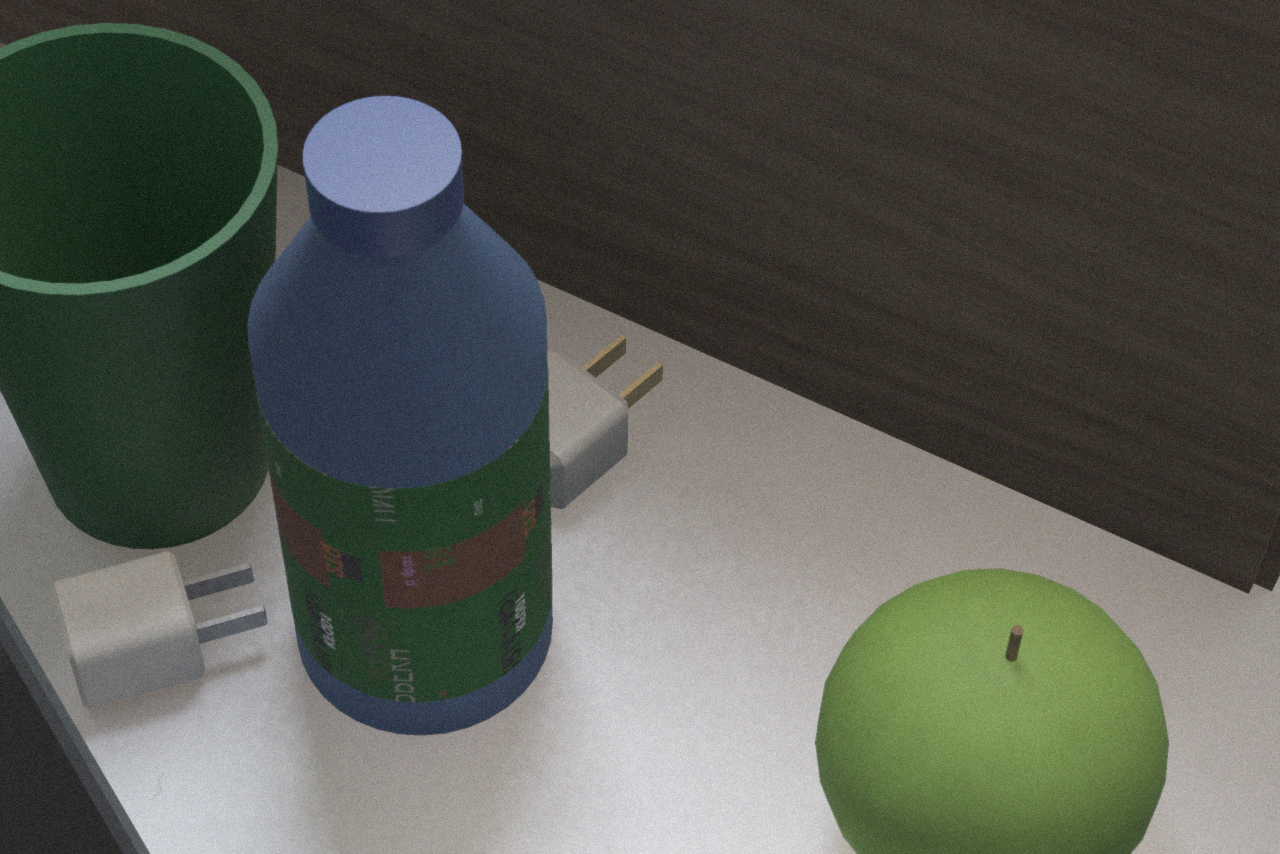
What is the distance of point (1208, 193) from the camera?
550 mm

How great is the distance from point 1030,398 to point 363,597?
0.170 meters

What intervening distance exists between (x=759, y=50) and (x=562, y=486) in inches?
4.76

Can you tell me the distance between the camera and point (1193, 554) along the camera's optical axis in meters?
0.639

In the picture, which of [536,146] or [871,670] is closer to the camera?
[871,670]

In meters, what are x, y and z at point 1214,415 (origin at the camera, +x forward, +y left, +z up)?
(0.599, -0.131, 0.003)

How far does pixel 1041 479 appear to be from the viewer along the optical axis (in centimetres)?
64.8

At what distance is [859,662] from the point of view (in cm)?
55.9

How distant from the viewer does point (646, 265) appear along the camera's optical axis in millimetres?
667

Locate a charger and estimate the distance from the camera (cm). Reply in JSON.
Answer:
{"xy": [142, 625], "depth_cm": 60.0}

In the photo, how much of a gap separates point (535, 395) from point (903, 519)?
0.143 meters

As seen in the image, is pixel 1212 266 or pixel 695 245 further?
pixel 695 245

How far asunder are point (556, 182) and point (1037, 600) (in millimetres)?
177

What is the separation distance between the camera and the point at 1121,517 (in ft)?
2.110

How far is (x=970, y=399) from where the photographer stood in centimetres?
64.0

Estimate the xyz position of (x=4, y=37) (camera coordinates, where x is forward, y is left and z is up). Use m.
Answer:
(0.743, 0.179, 0.110)

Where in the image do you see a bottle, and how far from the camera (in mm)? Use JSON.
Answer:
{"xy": [406, 430], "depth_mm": 520}

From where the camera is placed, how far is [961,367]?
2.076 feet

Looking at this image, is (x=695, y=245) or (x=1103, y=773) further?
(x=695, y=245)
